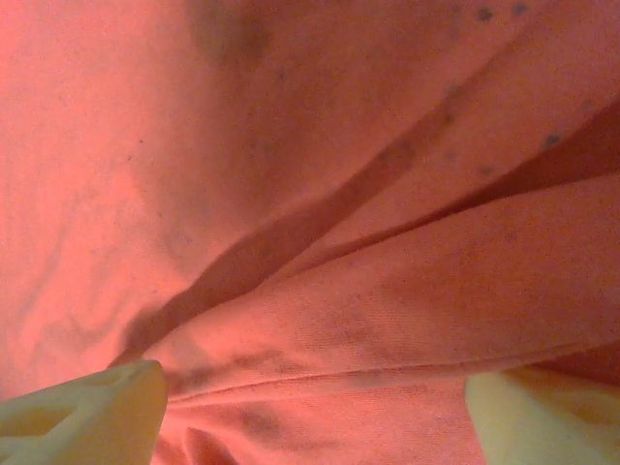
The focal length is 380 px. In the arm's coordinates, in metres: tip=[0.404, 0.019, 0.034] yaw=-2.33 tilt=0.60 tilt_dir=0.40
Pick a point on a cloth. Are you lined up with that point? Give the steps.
Cloth: at (368, 320)
Going straight down, the gripper lands at: (327, 366)
Error right in the image ≈ 0.010 m
Error up in the image ≈ 0.015 m
Image right, in the arm's axes = (cos(yaw), sin(yaw)) = (cos(-2.33), sin(-2.33)) = (-0.688, -0.725)
Image up, in the arm's axes = (-sin(yaw), cos(yaw)) = (0.725, -0.688)
Move = error right · image right + error up · image up = 0.010 · (-0.688, -0.725) + 0.015 · (0.725, -0.688) = (0.004, -0.018) m
Target = tip + move = (0.404, 0.019) + (0.004, -0.018) = (0.408, 0.001) m
Distance to move = √(0.004² + (-0.018)²) = 0.018 m
Lined up (within 0.02 m)? 0.018 < 0.02, so yes
